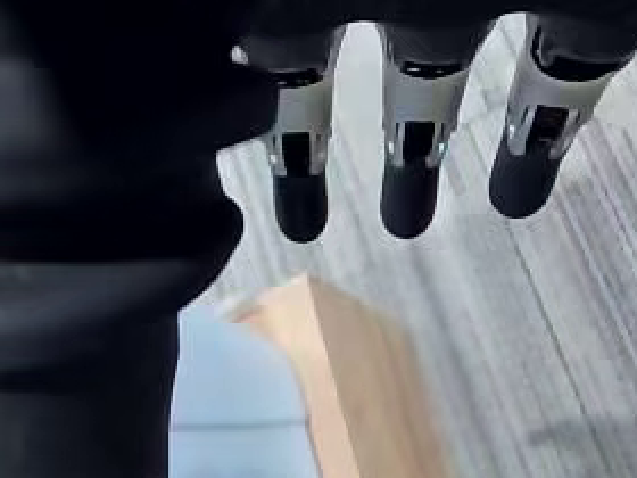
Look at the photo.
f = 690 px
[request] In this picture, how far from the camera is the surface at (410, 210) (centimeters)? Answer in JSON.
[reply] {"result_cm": 20.0}
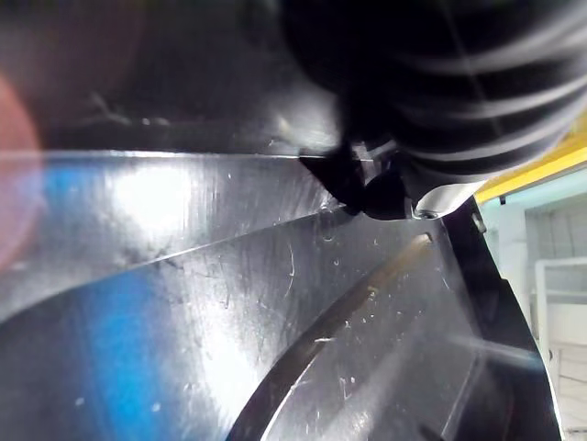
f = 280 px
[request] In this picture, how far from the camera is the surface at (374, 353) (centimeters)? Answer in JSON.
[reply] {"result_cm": 10.6}
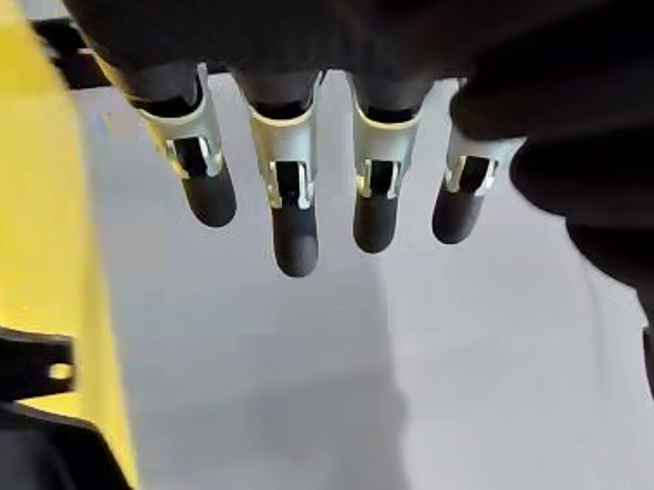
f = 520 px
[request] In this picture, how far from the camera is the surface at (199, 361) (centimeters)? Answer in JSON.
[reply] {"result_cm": 65.5}
